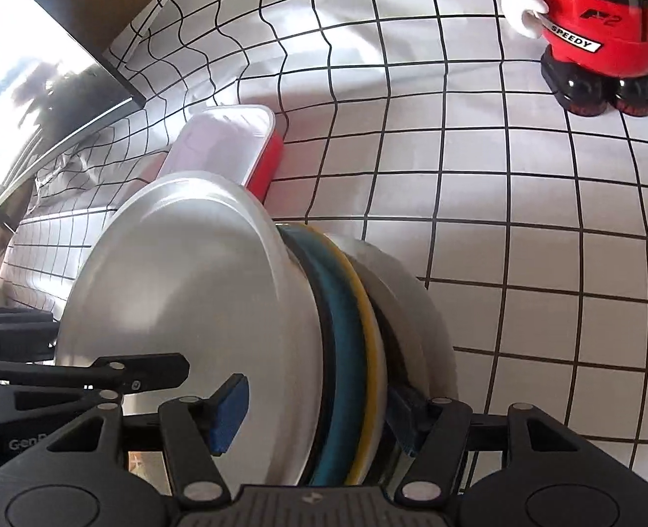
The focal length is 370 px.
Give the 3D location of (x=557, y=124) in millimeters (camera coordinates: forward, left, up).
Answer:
(215, -166, 102)

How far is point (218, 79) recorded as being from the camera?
344mm

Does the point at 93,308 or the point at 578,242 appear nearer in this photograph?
the point at 93,308

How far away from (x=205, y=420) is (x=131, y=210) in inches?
3.40

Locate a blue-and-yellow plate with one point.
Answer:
[352, 317]

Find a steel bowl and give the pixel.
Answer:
(417, 307)

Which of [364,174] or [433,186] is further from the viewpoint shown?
[364,174]

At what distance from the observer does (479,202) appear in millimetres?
224

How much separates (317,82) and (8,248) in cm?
74.2

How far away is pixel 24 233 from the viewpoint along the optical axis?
505 millimetres

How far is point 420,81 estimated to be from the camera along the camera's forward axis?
0.886 ft

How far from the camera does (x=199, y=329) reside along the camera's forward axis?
0.530 feet

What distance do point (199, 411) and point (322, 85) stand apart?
278 mm

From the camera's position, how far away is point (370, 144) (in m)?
0.279

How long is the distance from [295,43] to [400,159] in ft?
0.470

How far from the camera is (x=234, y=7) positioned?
28.0cm

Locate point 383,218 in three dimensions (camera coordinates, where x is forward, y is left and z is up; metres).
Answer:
(0.251, -0.040, 0.031)

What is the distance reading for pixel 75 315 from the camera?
5.39 inches

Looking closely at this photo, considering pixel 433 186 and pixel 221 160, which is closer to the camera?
pixel 433 186
